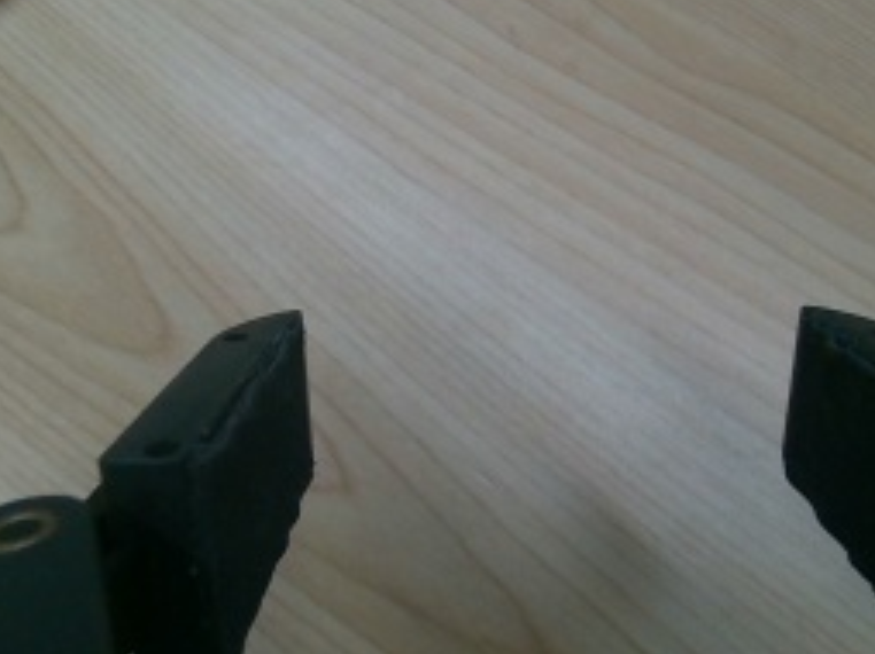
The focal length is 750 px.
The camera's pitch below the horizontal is 66 degrees.
